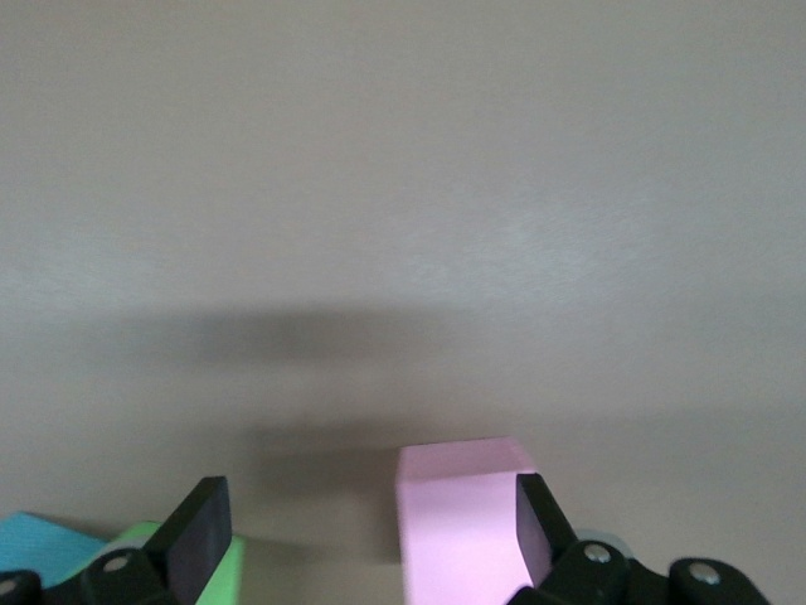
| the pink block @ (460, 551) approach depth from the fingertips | 4 cm |
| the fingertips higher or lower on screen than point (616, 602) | higher |
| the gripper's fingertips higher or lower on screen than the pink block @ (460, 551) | higher |
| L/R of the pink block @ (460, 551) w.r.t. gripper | right |
